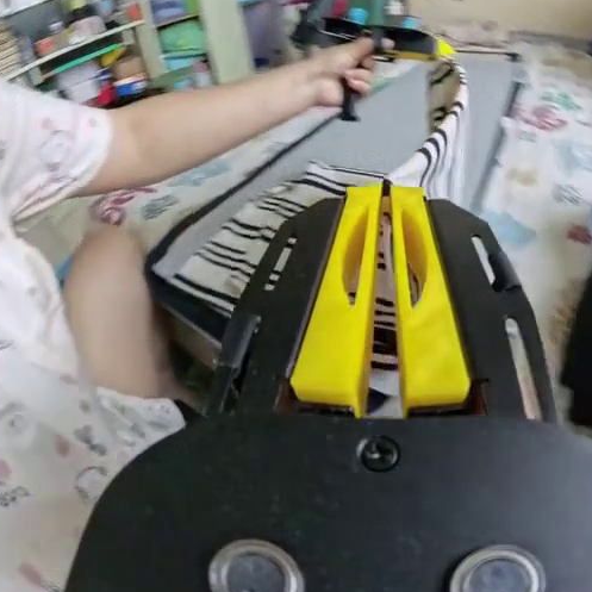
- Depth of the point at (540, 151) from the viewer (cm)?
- ~87.3 cm
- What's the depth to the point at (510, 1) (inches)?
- ~71.9 in
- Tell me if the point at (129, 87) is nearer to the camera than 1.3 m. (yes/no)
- no
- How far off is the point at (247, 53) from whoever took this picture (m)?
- ~3.664 m
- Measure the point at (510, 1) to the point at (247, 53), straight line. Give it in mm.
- ~3318 mm
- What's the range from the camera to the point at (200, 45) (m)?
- ~3.224 m
